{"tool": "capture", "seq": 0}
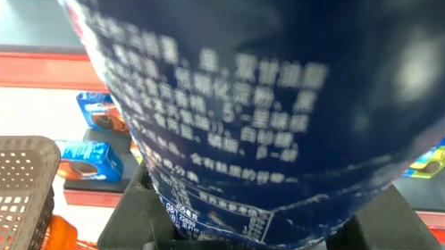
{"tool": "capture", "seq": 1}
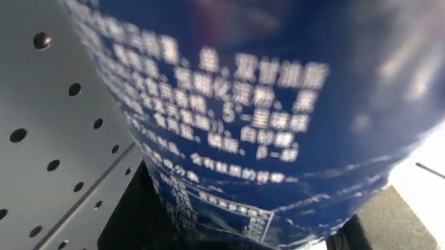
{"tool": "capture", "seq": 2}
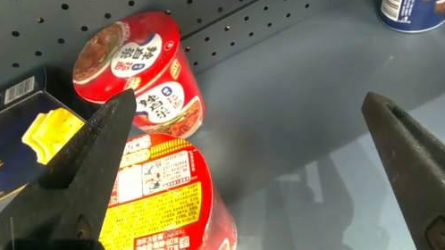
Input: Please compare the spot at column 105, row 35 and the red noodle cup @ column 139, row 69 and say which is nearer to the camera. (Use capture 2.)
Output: red noodle cup @ column 139, row 69
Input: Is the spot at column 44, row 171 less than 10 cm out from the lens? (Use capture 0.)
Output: No.
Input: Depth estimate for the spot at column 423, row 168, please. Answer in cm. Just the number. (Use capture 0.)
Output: 60.4
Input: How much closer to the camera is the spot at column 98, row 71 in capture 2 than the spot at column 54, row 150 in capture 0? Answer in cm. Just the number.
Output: 4.6
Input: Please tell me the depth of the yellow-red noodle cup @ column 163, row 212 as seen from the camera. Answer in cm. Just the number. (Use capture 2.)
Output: 15.7
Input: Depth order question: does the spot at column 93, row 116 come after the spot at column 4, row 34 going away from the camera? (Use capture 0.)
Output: Yes.
